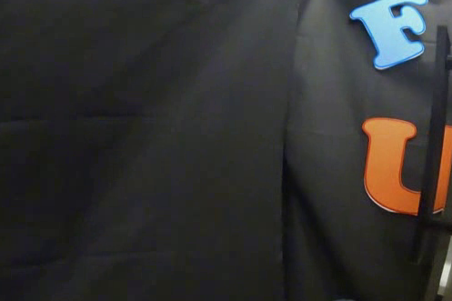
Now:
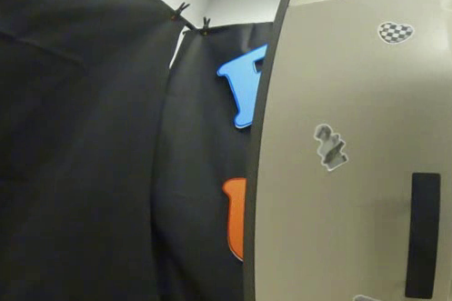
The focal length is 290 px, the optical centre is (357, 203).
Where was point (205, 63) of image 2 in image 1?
[333, 7]
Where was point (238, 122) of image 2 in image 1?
[378, 63]
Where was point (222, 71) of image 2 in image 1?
[355, 14]
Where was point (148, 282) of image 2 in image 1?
[272, 221]
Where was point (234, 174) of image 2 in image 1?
[375, 113]
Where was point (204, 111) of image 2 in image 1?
[339, 51]
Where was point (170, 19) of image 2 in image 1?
out of view
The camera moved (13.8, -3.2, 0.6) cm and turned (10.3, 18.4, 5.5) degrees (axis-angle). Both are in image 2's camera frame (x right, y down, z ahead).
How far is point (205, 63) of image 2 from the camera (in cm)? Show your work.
Same point in image 1: (333, 7)
Lens distortion: too large to triangulate
Depth ≈ 82.8 cm
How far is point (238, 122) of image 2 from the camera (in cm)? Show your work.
Same point in image 1: (378, 63)
Lens distortion: too large to triangulate
Depth ≈ 84.3 cm
